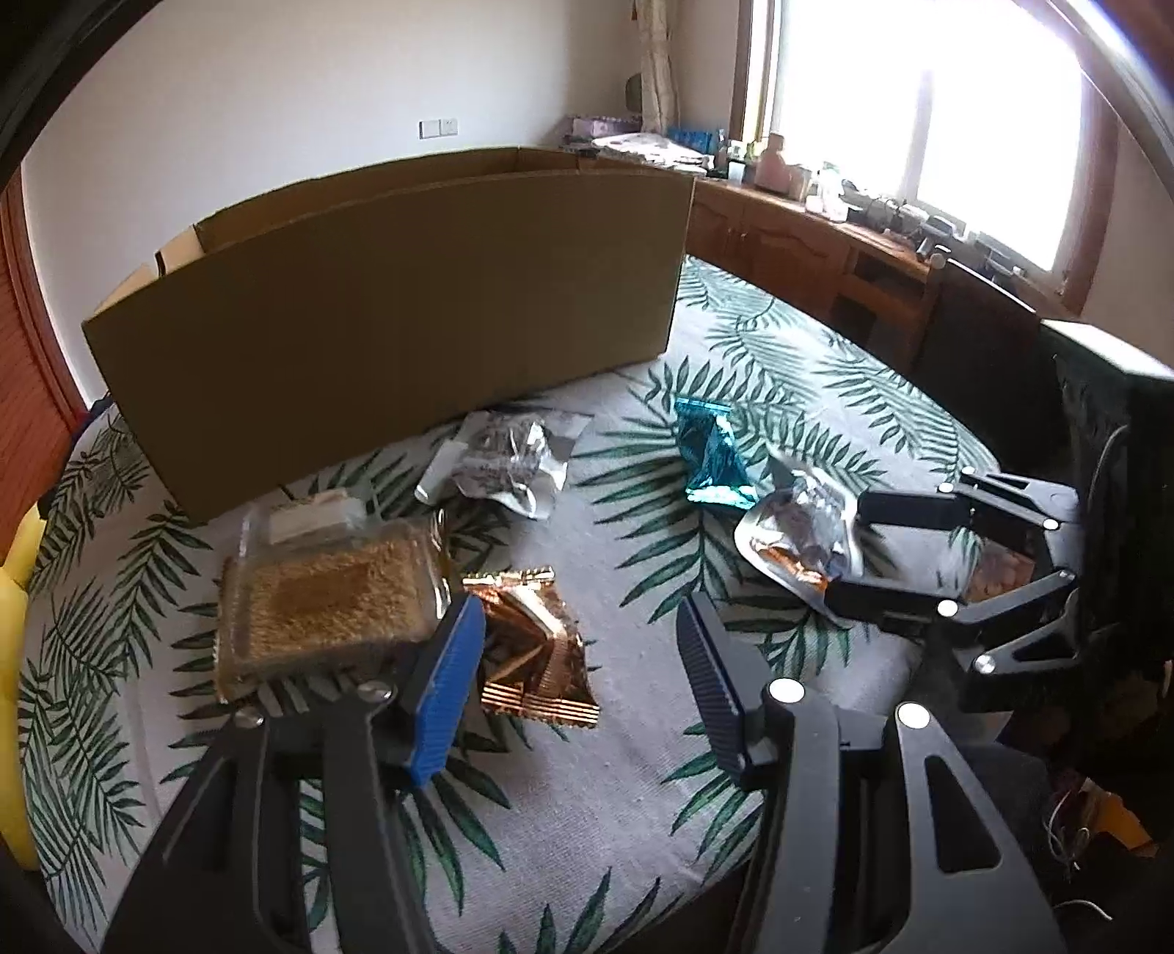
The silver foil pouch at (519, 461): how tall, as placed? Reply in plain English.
It's 2.0 centimeters tall.
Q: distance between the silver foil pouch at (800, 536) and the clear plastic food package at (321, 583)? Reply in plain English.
Best guess: 18.6 centimeters.
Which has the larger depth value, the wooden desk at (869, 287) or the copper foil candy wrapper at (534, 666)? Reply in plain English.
The more distant is the wooden desk.
